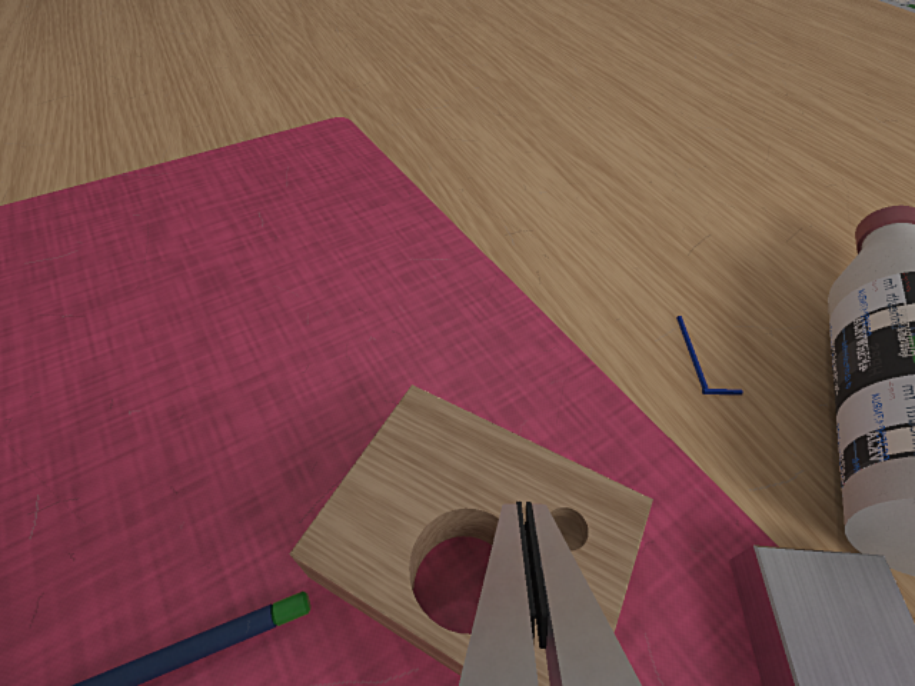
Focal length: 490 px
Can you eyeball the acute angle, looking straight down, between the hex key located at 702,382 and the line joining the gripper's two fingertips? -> 89°
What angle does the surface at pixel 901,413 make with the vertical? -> 37°
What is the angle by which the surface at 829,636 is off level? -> 0°
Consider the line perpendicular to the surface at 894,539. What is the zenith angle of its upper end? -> 90°
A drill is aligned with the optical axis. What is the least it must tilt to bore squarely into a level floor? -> 39°
